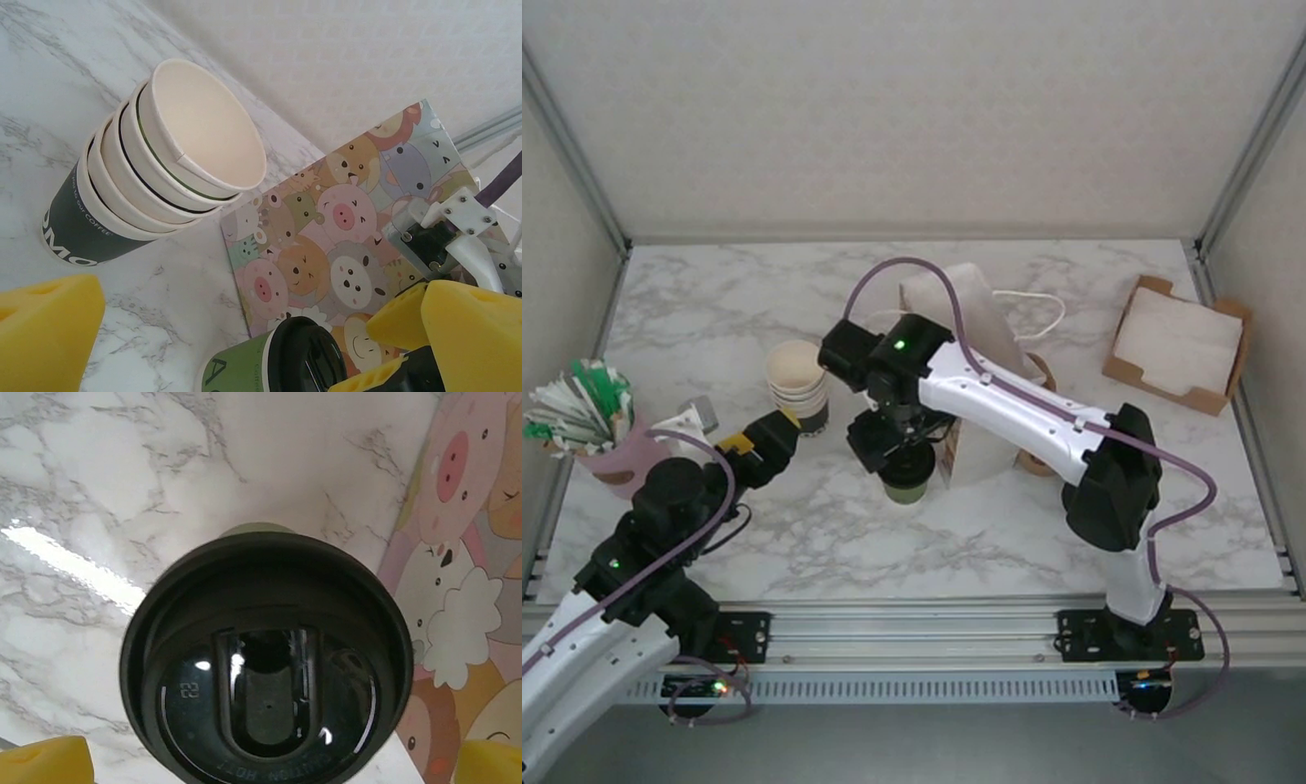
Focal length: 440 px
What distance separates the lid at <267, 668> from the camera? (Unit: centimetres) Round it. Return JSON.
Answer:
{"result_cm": 11}
